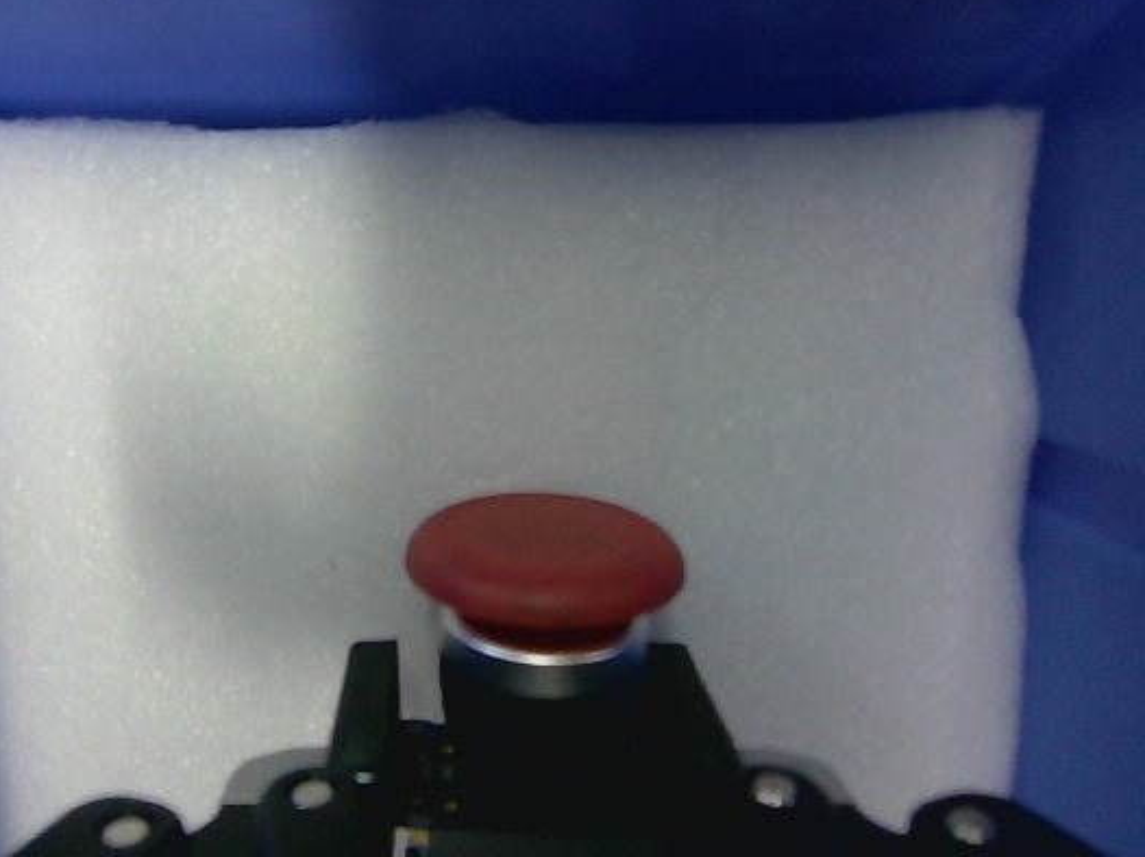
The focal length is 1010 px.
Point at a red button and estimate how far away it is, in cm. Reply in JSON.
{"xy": [543, 573], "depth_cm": 13.1}
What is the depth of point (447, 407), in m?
0.16
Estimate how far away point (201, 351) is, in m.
0.16
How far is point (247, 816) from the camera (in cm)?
10.5
